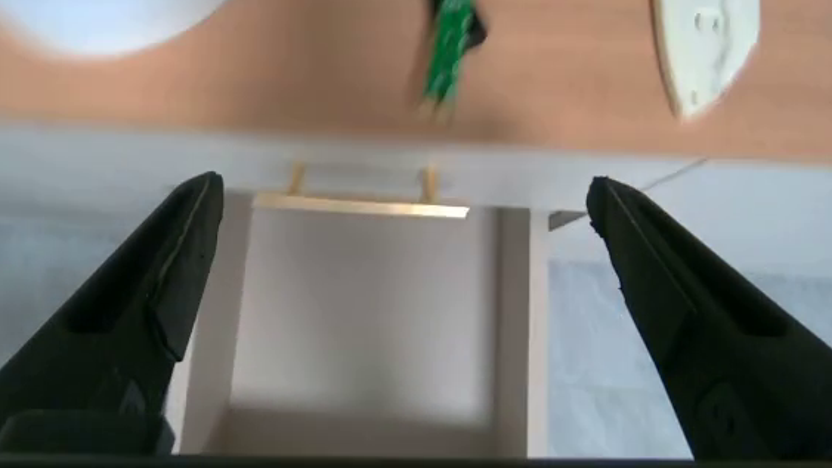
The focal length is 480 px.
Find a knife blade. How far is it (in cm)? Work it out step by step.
Pixel: (708, 11)
Edge pixels: (653, 29), (758, 24)
Apparent span = √((758 - 653)² + (29 - 24)²) = 105 px
Real span ≈ 5.0 cm
Distance from the camera = focal length · real span / apparent span = 480 · 5.0 / 105 = 22.9 cm
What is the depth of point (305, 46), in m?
0.23
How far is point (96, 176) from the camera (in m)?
0.31
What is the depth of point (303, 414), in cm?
57.1
